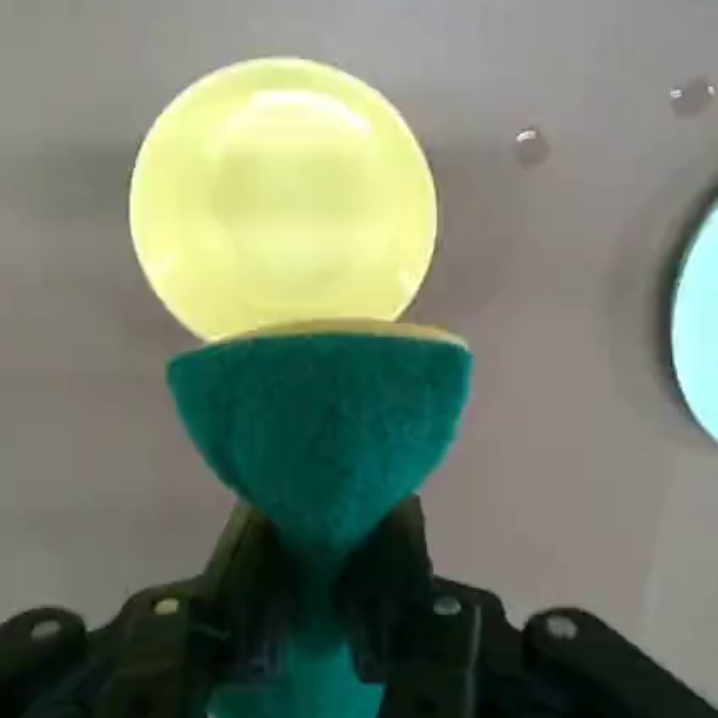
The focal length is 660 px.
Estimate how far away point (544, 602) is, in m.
0.382
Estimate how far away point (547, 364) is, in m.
0.331
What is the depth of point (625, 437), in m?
0.347
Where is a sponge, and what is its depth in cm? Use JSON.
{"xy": [322, 419], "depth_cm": 12.1}
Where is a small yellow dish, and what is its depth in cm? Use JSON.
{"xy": [285, 207], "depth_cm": 29.3}
